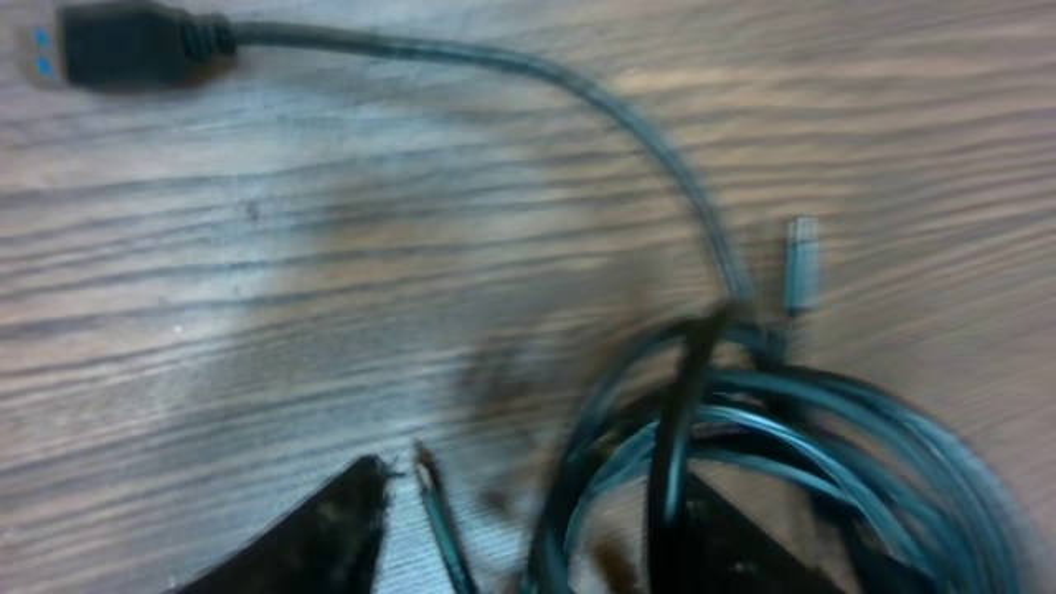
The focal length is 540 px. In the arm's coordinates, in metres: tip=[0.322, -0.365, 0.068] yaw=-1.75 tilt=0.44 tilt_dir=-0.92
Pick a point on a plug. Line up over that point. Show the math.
Plug: at (126, 43)
Spot straight below the gripper: (456, 379)
Offset right in the image ≈ -0.076 m
Offset up in the image ≈ 0.086 m
Image right, in the arm's axes = (cos(yaw), sin(yaw)) = (cos(-1.75), sin(-1.75)) = (-0.178, -0.984)
Image up, in the arm's axes = (-sin(yaw), cos(yaw)) = (0.984, -0.178)
Move = offset right × image right + offset up × image up = -0.076 × (-0.178, -0.984) + 0.086 × (0.984, -0.178) = (0.098, 0.059) m
Target = tip + move = (0.322, -0.365) + (0.098, 0.059) = (0.420, -0.306) m
Length of the move = √(0.098² + 0.059²) = 0.114 m
Already lined up (within 0.02 m)? 0.114 ≥ 0.02, so no
